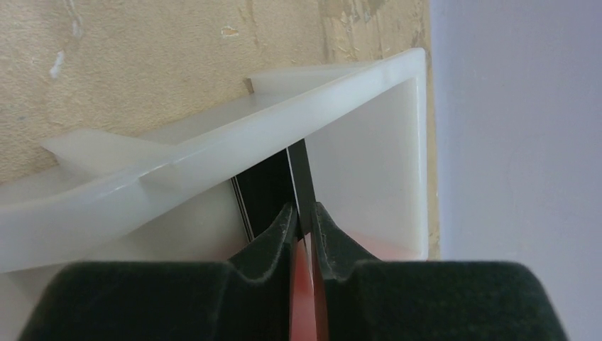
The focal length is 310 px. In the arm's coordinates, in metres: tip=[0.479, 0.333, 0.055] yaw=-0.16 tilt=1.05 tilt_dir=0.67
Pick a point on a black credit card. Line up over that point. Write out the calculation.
Black credit card: at (301, 177)
Where the gripper would land: (303, 207)
Error right in the image ≈ -0.003 m
Error up in the image ≈ 0.016 m
Image right, in the arm's axes = (cos(yaw), sin(yaw)) = (cos(-0.16), sin(-0.16)) = (0.987, -0.159)
Image up, in the arm's axes = (-sin(yaw), cos(yaw)) = (0.159, 0.987)
Move = error right × image right + error up × image up = -0.003 × (0.987, -0.159) + 0.016 × (0.159, 0.987) = (0.000, 0.016) m
New position = tip + move = (0.479, 0.333) + (0.000, 0.016) = (0.479, 0.349) m
Distance to move = √(0.000² + 0.016²) = 0.016 m
Lined up before the move (within 0.02 m)? 0.016 < 0.02, so yes
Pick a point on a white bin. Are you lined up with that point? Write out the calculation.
White bin: at (213, 138)
Where the gripper would land: (303, 207)
Error right in the image ≈ -0.066 m
Error up in the image ≈ 0.039 m
Image right, in the arm's axes = (cos(yaw), sin(yaw)) = (cos(-0.16), sin(-0.16)) = (0.987, -0.159)
Image up, in the arm's axes = (-sin(yaw), cos(yaw)) = (0.159, 0.987)
Move = error right × image right + error up × image up = -0.066 × (0.987, -0.159) + 0.039 × (0.159, 0.987) = (-0.059, 0.049) m
New position = tip + move = (0.479, 0.333) + (-0.059, 0.049) = (0.420, 0.382) m
Distance to move = √((-0.059)² + 0.049²) = 0.077 m
Lined up (within 0.02 m)? 0.077 ≥ 0.02, so no
